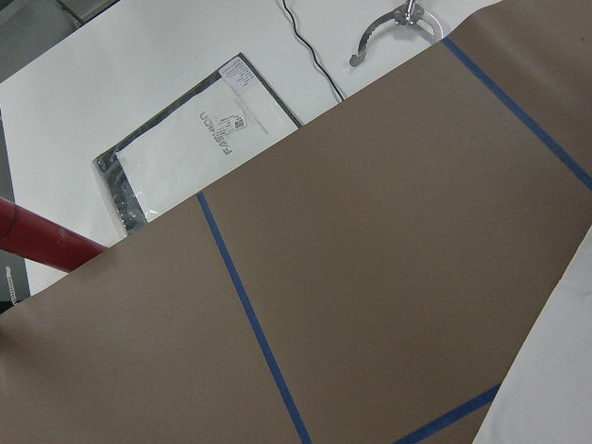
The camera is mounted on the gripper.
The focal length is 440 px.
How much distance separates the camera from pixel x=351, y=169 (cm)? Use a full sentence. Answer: Relative to the camera, pixel x=351, y=169 sits at a depth of 56.9 centimetres.
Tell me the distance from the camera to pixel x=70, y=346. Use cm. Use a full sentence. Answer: The distance between the camera and pixel x=70, y=346 comes out to 60.3 centimetres.
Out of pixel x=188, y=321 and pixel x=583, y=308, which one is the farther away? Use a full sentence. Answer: Of the pair pixel x=188, y=321 and pixel x=583, y=308, the one farther out is pixel x=188, y=321.
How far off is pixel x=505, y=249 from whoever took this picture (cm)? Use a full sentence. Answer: The distance from the camera to pixel x=505, y=249 is 47.5 centimetres.
